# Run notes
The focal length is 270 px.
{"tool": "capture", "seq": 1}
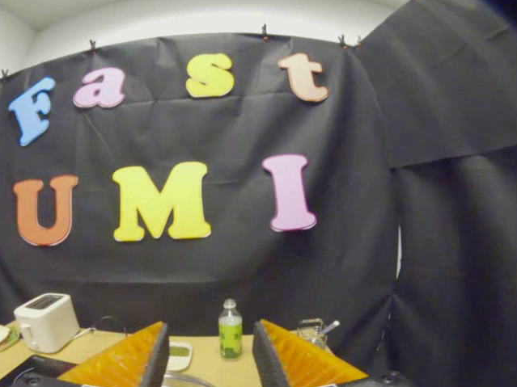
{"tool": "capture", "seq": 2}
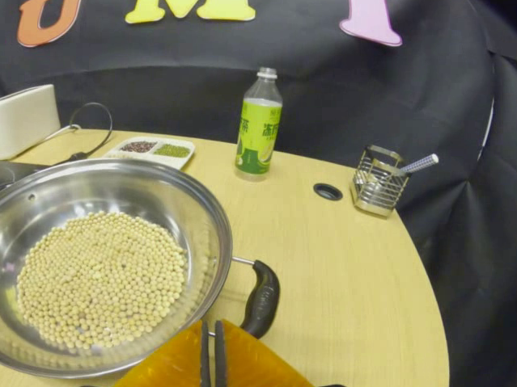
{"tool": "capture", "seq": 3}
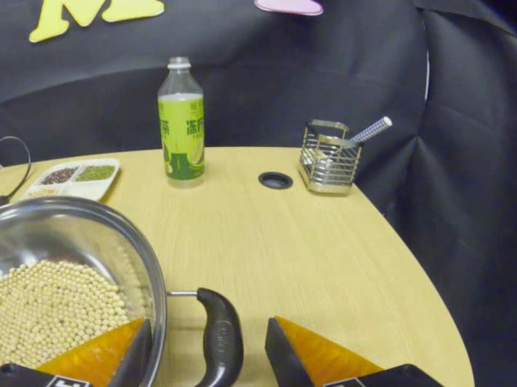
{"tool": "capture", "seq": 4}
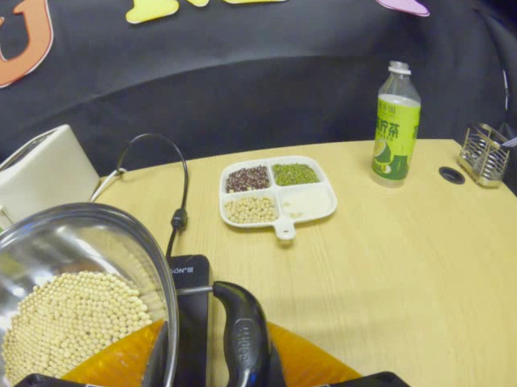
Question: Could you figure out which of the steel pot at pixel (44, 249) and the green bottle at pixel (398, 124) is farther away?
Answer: the green bottle

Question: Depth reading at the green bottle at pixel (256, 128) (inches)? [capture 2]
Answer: 16.0 in

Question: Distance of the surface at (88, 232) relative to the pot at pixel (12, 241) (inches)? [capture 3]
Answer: 4.1 in

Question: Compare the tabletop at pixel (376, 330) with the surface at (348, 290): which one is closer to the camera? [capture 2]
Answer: the tabletop at pixel (376, 330)

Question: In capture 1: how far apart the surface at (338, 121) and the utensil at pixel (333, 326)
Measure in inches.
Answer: 32.5 in

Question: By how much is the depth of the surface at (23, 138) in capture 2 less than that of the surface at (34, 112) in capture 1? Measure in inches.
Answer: 15.1 in

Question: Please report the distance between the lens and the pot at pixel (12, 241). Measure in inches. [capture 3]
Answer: 6.8 in

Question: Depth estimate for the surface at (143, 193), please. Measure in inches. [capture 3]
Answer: 14.3 in

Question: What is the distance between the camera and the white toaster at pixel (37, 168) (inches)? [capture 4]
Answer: 10.4 in

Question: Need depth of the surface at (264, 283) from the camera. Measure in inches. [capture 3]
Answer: 9.4 in

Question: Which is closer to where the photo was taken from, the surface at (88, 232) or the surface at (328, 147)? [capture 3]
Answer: the surface at (88, 232)

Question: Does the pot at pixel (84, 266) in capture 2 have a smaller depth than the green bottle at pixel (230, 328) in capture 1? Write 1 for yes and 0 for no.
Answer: 1

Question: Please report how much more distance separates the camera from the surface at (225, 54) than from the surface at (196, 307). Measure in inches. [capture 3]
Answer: 13.2 in

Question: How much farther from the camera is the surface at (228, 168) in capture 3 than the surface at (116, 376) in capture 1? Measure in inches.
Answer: 15.8 in

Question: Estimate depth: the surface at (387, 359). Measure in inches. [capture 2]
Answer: 7.5 in

